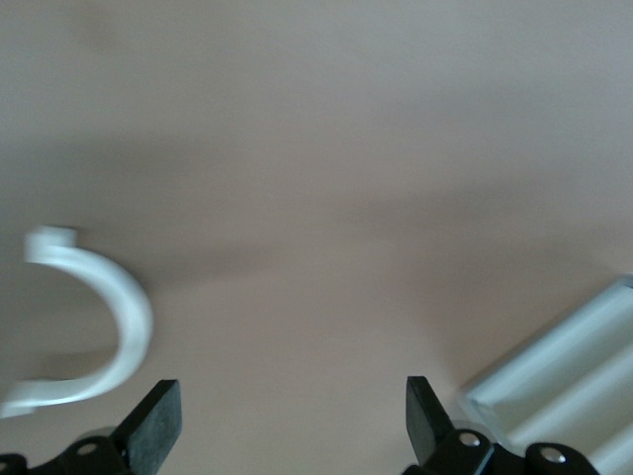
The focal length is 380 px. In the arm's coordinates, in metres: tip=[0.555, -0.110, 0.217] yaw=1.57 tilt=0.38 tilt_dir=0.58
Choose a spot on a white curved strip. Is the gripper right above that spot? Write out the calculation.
White curved strip: pixel (51, 247)
Spot straight below the gripper: (257, 217)
Error right in the image ≈ -0.182 m
Error up in the image ≈ -0.011 m
Image right, in the arm's axes = (cos(yaw), sin(yaw)) = (cos(1.57), sin(1.57)) = (0.001, 1.000)
Image up, in the arm's axes = (-sin(yaw), cos(yaw)) = (-1.000, 0.001)
Move = error right · image right + error up · image up = -0.182 · (0.001, 1.000) + (-0.011) · (-1.000, 0.001) = (0.011, -0.182) m
Goal = tip + move = (0.555, -0.110) + (0.011, -0.182) = (0.566, -0.292) m
Length of the move = √(0.011² + (-0.182)²) = 0.182 m
Lined up (within 0.02 m)? 0.182 ≥ 0.02, so no
